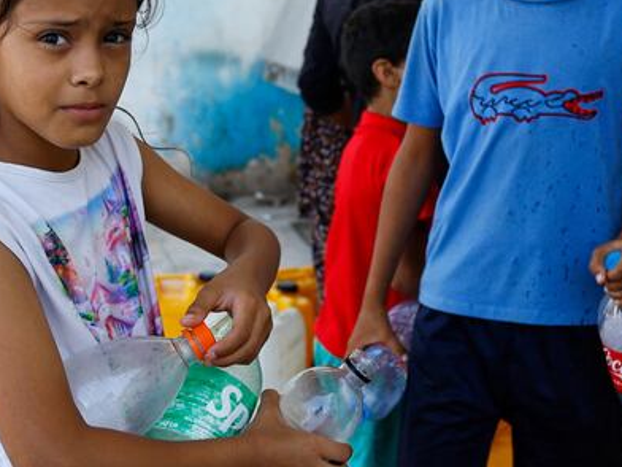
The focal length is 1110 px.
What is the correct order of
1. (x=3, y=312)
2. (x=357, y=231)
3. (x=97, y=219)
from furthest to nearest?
(x=357, y=231), (x=97, y=219), (x=3, y=312)

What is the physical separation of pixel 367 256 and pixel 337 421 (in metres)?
0.66

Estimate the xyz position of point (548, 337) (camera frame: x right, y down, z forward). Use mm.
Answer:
(428, 188, 2043)

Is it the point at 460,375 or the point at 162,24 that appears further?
the point at 162,24

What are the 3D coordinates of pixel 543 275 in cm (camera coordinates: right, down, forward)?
(42, 8, 204)

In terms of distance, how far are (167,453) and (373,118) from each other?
144cm

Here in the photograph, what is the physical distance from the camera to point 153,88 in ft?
24.2

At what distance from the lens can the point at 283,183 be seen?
763 centimetres

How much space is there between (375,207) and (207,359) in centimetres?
118

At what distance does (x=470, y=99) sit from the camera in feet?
6.72

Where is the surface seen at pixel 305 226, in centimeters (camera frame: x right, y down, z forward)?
(-4, -4, 669)

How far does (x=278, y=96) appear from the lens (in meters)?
7.54

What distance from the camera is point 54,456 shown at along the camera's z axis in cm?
115

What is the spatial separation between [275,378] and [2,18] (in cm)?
214

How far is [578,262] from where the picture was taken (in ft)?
6.71

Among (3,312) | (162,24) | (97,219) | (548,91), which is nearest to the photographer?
(3,312)

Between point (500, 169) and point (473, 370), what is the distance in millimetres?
375

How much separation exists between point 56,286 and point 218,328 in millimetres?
224

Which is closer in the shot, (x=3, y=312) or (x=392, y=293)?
(x=3, y=312)

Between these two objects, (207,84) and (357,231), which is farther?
(207,84)

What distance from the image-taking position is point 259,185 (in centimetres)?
759

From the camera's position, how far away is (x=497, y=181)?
2048 mm

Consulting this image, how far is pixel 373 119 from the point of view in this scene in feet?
8.23
